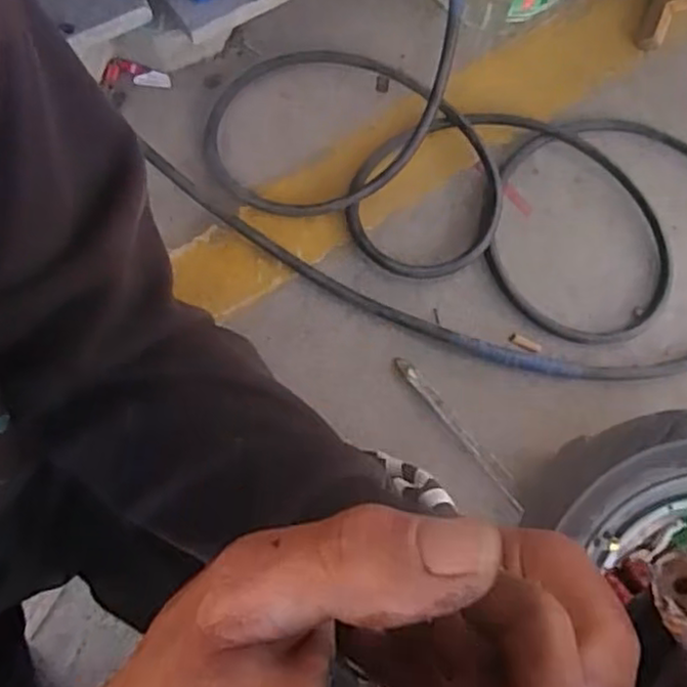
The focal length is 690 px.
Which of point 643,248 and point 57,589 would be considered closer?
point 57,589

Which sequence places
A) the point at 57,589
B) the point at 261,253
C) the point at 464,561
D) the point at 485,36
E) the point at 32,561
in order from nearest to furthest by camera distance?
the point at 464,561 → the point at 32,561 → the point at 57,589 → the point at 261,253 → the point at 485,36

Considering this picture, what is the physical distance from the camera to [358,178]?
0.87 meters

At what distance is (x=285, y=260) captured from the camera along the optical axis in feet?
2.82

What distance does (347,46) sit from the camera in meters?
0.94

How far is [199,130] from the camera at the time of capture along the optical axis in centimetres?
88.8

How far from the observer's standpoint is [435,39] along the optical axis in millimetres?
953

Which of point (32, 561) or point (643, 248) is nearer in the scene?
point (32, 561)

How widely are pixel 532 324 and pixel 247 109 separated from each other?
46.6 centimetres

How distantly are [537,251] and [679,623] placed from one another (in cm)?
80.5

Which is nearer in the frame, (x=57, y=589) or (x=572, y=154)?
(x=57, y=589)

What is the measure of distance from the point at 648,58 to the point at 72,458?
973 millimetres

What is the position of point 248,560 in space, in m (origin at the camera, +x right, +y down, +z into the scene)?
(-0.022, 0.049, 0.176)

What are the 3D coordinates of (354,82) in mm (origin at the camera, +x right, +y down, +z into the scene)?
(16, -367, 925)

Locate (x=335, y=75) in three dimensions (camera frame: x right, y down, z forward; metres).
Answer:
(-0.011, -0.378, 0.925)

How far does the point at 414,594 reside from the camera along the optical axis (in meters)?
0.16

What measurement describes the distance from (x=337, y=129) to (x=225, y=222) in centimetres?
19.9

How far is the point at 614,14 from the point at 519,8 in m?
0.19

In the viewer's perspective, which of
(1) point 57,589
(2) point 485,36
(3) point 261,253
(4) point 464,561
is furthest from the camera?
(2) point 485,36

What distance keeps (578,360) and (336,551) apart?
0.73 meters

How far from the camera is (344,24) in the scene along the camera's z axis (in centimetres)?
94.9

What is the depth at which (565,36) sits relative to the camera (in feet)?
3.22

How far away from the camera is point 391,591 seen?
0.521 feet
